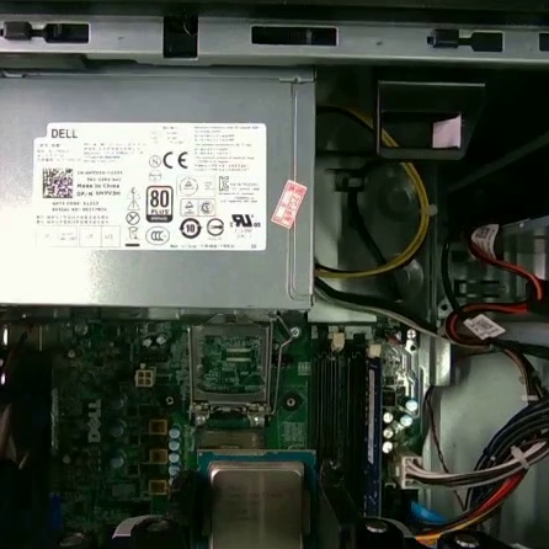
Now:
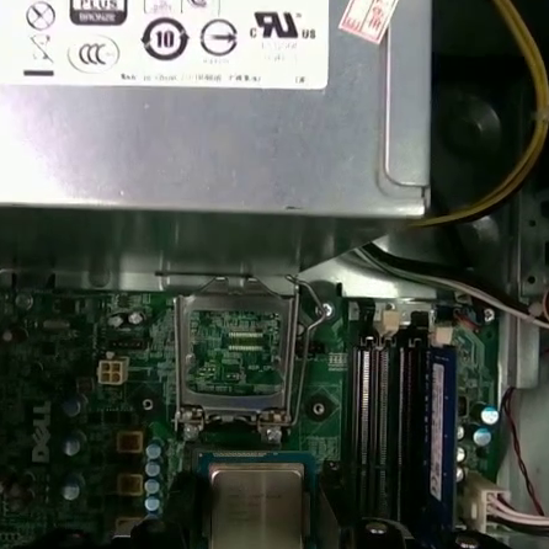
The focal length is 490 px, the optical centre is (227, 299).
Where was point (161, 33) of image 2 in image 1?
[188, 225]
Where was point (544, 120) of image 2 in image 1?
[426, 214]
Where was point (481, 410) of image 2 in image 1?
[406, 402]
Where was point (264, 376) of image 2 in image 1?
[251, 379]
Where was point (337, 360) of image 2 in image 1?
[304, 367]
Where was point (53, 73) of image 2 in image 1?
[139, 244]
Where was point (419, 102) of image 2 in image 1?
[308, 255]
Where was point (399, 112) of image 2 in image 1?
[299, 260]
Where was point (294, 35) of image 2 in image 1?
[250, 225]
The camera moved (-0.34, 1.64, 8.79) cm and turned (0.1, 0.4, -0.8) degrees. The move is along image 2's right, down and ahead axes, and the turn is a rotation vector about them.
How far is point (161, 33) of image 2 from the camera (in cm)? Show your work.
Match in image 1: (188, 225)
Lens distortion: small
With the camera's turn undone = (188, 225) rotated by (-0.1, -0.4, 0.8) degrees = (186, 225)
Disparity in y = 225 - 33 = 192 px
Pixels from centre = 225 - 299 = -74 px
Depth = (focal length * move down - pixels from centre * move ahead) / disparity = (490 * 1.64 - (-74) * 8.79) / 192 = (803.6 - (-650.46)) / 192 = 1454.06 / 192 = 7.6 cm
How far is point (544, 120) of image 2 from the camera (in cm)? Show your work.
Match in image 1: (426, 214)
Lens distortion: too large to triangulate
Depth by eye: about 15.3 cm
